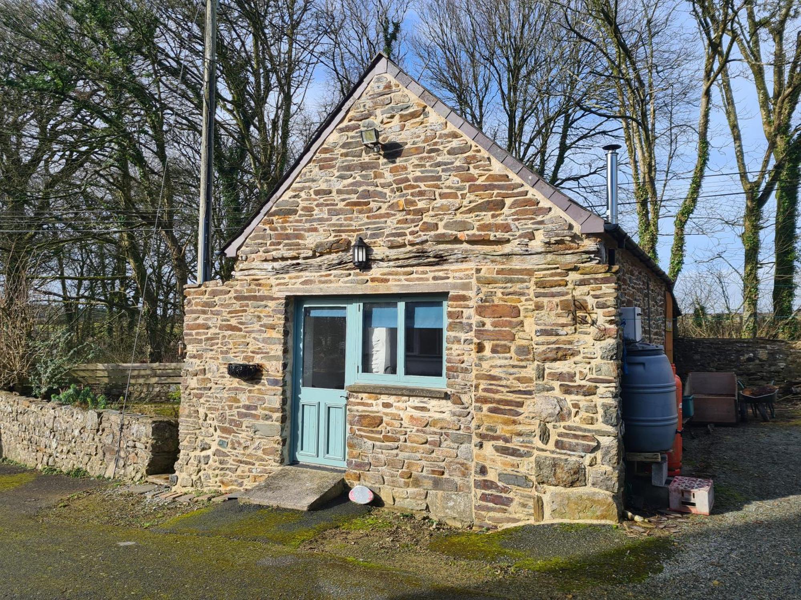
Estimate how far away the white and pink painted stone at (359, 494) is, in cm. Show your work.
Opposite edges: (348, 494), (374, 494)
True size ≈ 32.0 cm
Apparent size = 374 − 348 = 26 px
Focal length ≈ 540 px
Depth = focal length × true size / apparent size = 540 × 32.0 / 26 = 664.6 cm
